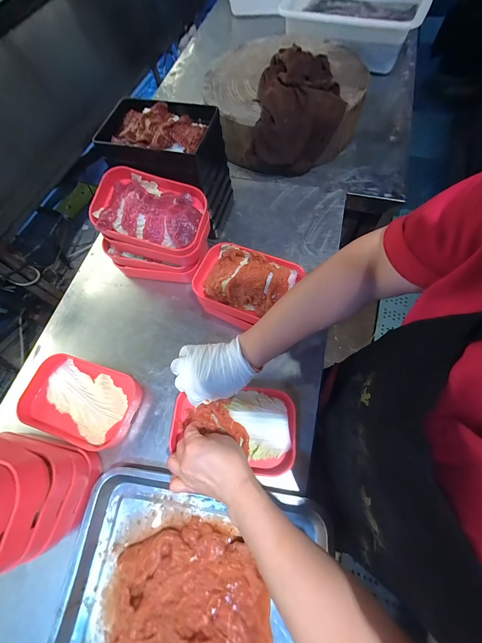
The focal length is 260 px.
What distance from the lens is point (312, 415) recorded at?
16.88 inches

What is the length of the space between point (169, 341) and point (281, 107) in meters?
0.543

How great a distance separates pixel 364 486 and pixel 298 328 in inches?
7.28

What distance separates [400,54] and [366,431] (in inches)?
41.75

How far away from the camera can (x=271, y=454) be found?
394 mm

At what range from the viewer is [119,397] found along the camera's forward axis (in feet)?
1.475

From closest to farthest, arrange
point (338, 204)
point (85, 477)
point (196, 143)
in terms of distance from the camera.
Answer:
point (85, 477) < point (196, 143) < point (338, 204)

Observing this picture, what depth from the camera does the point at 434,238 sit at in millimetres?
229

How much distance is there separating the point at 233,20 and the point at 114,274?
107.1cm

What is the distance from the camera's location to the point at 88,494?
1.252 feet

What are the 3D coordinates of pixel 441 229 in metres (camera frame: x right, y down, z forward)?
(0.172, -0.079, 0.224)

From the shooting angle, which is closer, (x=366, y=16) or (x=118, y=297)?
(x=118, y=297)

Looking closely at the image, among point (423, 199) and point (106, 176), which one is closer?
point (106, 176)

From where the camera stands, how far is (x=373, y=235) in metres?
0.300

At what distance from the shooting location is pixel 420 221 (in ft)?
0.786

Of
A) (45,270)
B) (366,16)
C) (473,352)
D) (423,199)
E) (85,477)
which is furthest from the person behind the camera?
(423,199)

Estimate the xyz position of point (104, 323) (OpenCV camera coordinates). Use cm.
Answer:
(-27.4, 0.3, 52.5)

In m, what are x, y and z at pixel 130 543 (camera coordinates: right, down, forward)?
(-0.159, 0.318, 0.372)

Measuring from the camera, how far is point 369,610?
0.227 meters

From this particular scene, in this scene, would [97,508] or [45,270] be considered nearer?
[97,508]

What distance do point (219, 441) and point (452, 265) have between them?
31.4cm

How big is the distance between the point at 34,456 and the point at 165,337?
253 millimetres

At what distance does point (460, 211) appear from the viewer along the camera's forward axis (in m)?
0.214
